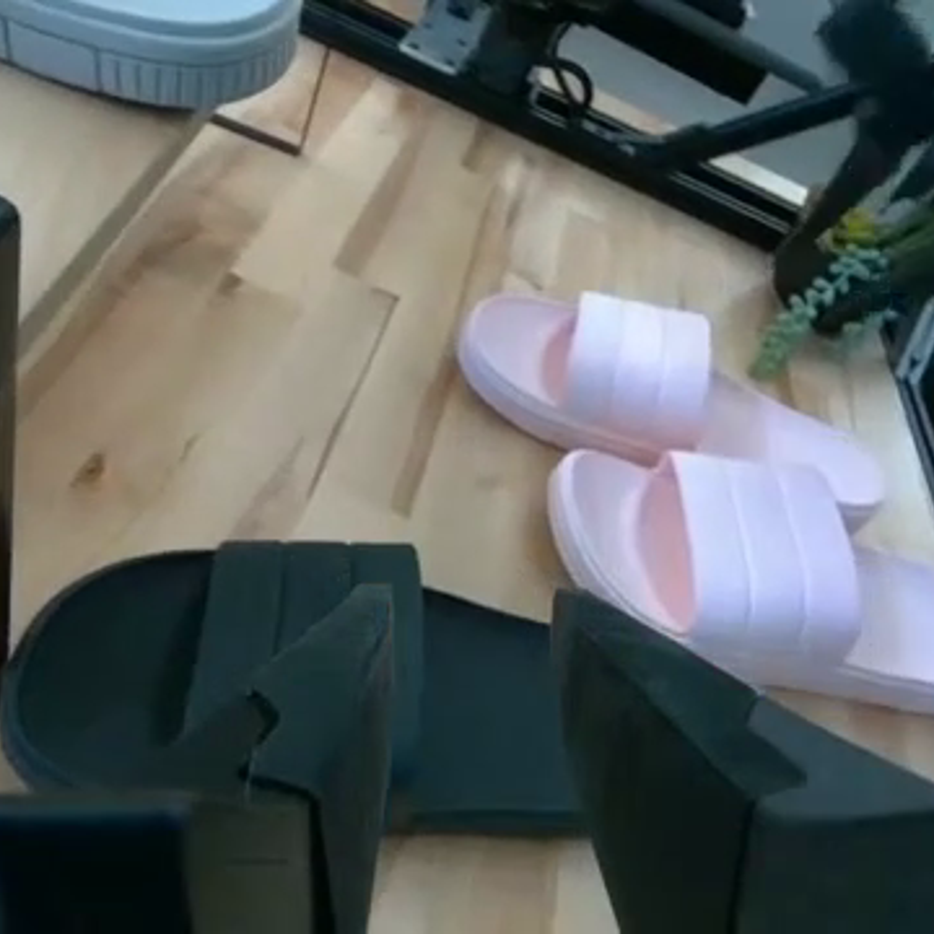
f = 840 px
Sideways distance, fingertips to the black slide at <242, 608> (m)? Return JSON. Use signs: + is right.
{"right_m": -0.059}
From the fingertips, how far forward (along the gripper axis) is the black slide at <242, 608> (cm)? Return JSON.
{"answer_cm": 13.3}
